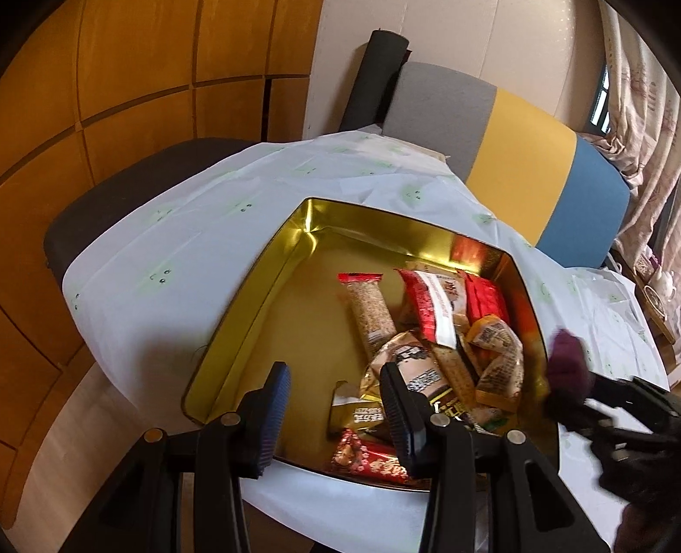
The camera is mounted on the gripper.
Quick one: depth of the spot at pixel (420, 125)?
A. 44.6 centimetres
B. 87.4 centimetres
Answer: B
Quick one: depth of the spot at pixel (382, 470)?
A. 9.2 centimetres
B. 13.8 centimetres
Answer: B
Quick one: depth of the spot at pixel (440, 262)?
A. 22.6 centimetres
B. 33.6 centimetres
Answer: B
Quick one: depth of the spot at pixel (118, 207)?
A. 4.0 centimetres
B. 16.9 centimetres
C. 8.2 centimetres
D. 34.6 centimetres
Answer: D
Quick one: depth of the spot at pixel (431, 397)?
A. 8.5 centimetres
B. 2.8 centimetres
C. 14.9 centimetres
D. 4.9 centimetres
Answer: C
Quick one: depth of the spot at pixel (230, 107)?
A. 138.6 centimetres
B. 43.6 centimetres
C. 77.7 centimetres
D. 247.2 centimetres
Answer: C
